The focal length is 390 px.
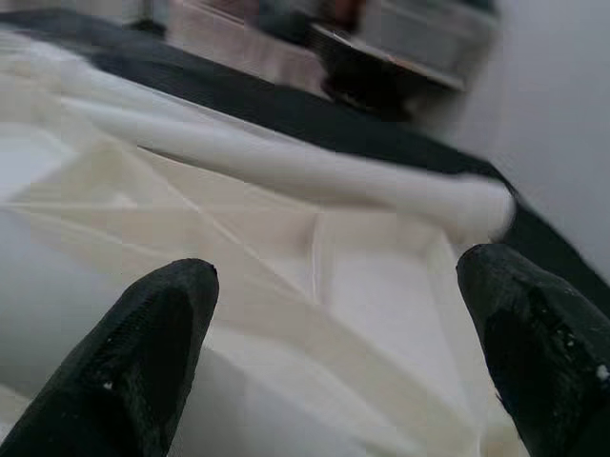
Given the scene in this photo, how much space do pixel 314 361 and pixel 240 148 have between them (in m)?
0.20

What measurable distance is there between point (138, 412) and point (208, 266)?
43 mm

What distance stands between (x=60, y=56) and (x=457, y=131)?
0.79 m

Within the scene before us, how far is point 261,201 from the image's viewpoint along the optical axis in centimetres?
30.7

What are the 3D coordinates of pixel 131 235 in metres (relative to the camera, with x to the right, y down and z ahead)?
(-0.102, 0.005, 0.230)

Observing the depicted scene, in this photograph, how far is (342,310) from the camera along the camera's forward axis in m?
0.25

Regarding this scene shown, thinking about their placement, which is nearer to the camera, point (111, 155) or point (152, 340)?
point (152, 340)

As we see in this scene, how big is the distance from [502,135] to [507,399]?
80.1cm

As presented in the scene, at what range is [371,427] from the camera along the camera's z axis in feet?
0.62

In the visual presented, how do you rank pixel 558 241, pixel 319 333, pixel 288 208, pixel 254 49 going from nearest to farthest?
1. pixel 319 333
2. pixel 288 208
3. pixel 558 241
4. pixel 254 49

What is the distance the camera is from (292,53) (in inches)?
46.43

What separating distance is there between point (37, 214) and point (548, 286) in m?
0.22

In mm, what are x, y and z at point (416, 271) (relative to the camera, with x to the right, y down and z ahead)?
(95, 38, 332)

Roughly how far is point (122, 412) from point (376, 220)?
286mm

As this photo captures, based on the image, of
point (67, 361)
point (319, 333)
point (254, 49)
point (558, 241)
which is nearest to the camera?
point (67, 361)

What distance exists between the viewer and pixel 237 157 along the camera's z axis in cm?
33.4

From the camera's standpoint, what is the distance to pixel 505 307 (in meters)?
0.08

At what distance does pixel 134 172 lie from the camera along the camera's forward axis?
11.00 inches

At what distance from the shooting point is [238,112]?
19.32 inches

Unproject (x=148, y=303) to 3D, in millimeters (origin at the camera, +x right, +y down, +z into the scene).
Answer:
(-29, 14, 72)

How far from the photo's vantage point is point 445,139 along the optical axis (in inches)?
36.98

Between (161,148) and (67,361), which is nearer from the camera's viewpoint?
(67,361)
